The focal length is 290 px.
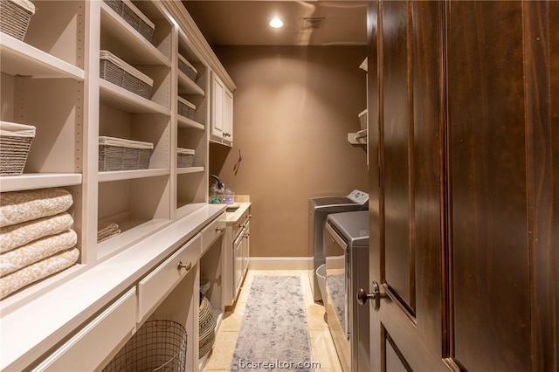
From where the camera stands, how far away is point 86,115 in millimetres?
966

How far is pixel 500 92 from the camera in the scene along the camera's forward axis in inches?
15.0

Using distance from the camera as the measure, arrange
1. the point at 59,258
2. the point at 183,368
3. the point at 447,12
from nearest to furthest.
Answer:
the point at 447,12
the point at 59,258
the point at 183,368

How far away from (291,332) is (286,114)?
2436 mm

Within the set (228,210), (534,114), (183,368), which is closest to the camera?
(534,114)

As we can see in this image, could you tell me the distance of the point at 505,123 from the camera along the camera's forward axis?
0.37 meters

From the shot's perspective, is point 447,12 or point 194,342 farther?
point 194,342

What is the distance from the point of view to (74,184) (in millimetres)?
922

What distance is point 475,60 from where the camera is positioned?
0.43 meters

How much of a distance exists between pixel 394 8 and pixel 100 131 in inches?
59.1

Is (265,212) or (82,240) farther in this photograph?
(265,212)

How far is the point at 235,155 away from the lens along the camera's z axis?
3572 millimetres

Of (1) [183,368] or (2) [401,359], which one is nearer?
(2) [401,359]

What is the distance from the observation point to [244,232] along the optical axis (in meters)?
2.96

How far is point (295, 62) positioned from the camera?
3559 mm

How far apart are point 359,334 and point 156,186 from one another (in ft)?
4.53

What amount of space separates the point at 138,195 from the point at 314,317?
1746mm

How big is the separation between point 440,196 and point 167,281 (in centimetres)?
110

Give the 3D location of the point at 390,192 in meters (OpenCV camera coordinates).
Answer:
(0.30, 0.02, 0.77)

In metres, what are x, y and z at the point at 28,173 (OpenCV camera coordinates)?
(-0.83, -0.04, 0.95)

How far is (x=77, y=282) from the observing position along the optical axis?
0.84 m

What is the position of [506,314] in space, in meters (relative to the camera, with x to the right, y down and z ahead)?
(0.30, 0.17, 0.37)

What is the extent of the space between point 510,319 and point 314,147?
330 cm
